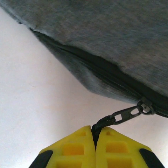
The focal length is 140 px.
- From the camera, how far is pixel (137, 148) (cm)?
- 6.2 centimeters.
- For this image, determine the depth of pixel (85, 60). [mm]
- 127 millimeters.
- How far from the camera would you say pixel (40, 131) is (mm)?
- 179 millimeters.
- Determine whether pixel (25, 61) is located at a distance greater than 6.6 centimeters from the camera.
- Yes.
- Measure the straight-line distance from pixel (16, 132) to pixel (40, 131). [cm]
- 3.1 centimeters.
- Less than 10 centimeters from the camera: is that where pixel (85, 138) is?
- Yes.
